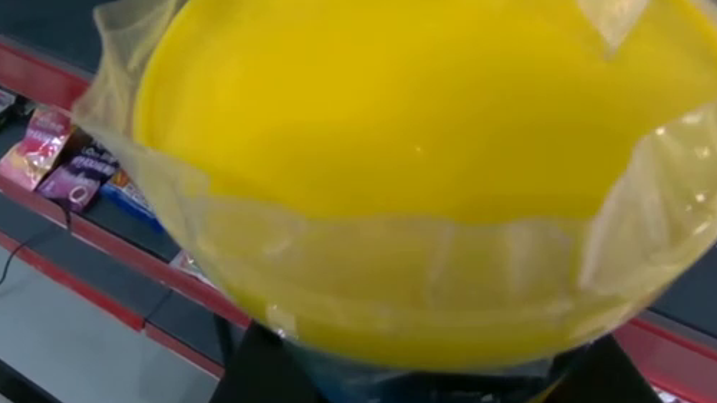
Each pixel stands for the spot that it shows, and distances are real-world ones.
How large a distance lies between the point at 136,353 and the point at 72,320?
20.9 centimetres

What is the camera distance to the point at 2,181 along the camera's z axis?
893mm

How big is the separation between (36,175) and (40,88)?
538 millimetres

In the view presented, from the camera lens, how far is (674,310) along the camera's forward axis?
0.838 ft

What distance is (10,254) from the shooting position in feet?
4.32

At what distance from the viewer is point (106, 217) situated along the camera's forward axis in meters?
0.81

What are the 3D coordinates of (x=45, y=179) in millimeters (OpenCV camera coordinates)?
(-567, -38, 869)

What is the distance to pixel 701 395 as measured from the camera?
0.845 ft

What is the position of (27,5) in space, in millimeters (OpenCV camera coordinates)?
(-316, -188, 467)

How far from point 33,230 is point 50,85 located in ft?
3.48

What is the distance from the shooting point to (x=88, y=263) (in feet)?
3.97

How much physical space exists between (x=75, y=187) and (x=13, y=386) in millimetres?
525

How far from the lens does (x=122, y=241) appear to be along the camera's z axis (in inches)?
31.04

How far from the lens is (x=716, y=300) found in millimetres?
258

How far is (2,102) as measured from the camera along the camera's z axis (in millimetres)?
961

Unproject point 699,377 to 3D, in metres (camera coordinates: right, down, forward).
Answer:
(0.190, 0.099, 0.254)

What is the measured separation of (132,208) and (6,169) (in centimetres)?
28.6
